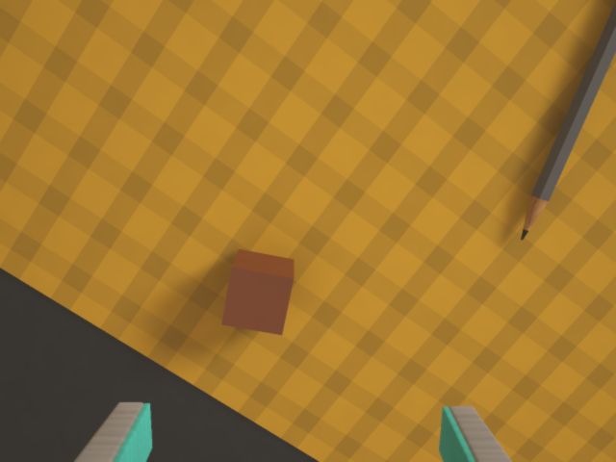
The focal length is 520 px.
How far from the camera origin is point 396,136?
0.233 metres

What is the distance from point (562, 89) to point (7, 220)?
258mm

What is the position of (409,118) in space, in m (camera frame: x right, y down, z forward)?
(0.045, -0.050, 0.231)

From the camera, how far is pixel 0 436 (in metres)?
0.268

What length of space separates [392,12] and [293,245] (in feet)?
0.366

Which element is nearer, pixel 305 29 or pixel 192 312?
pixel 305 29

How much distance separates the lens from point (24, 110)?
22.6cm

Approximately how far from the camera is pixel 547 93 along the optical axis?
0.230m

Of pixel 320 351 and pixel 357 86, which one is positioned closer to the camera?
pixel 357 86

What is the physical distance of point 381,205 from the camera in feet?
0.790

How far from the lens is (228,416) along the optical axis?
268 millimetres

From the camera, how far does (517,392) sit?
0.877 ft

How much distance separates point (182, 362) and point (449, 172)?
15.9cm

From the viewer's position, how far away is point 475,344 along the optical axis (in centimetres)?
26.0

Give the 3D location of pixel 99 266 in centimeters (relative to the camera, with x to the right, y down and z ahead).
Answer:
(-9.9, 1.7, 24.5)

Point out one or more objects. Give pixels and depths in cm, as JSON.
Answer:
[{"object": "cube", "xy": [259, 292], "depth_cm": 22.2}, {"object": "pencil", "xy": [573, 122], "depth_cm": 22.5}]

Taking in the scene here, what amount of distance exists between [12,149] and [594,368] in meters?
0.299
